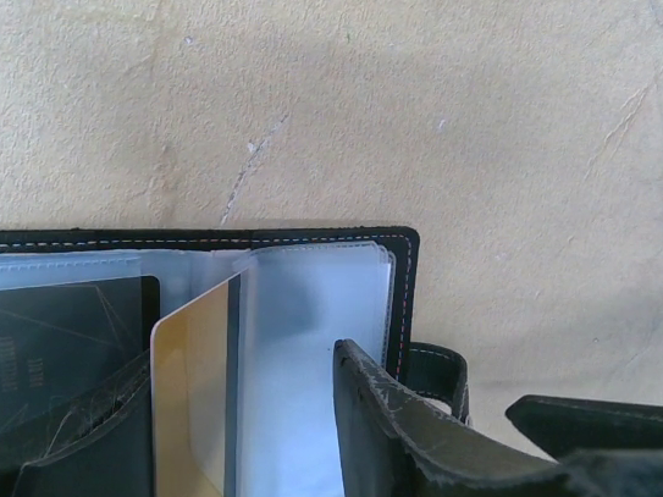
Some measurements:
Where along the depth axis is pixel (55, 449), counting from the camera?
Approximately 6.9 centimetres.
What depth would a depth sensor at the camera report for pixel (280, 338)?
Approximately 15.7 centimetres.
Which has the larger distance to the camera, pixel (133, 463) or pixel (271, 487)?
Pixel (271, 487).
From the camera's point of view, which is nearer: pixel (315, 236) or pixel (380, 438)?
Pixel (380, 438).
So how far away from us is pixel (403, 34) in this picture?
Approximately 16.0 centimetres.
